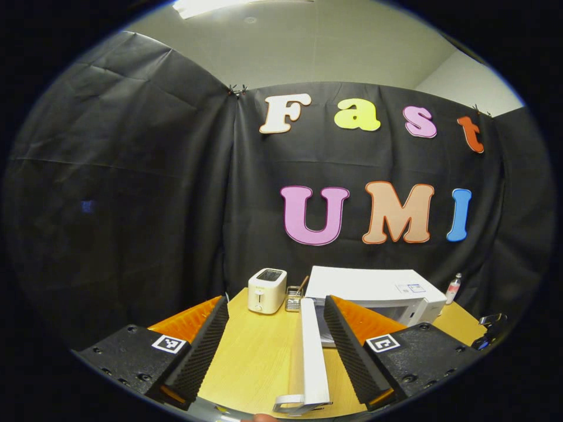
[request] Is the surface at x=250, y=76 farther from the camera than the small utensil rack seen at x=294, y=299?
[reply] Yes
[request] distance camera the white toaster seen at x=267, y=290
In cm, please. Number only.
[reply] 58.8
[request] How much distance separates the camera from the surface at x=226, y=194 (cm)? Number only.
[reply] 95.8
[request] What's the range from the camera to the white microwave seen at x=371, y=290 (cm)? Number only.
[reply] 41.4
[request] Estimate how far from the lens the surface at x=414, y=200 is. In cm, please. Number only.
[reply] 68.5
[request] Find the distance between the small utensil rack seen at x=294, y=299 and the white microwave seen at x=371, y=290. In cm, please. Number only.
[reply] 36.6
